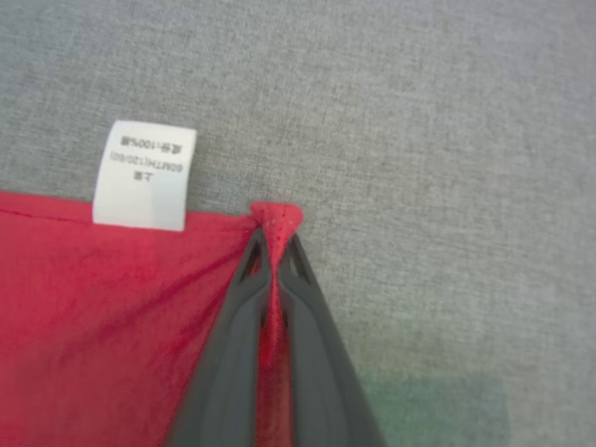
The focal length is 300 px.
the white care label - width: 2.5 cm.
the white care label distance from lens: 8.7 cm.
measured distance the white care label seen at 144,166 to the red cloth seen at 51,309: 4.9 cm.
the red cloth camera distance: 8.5 cm.
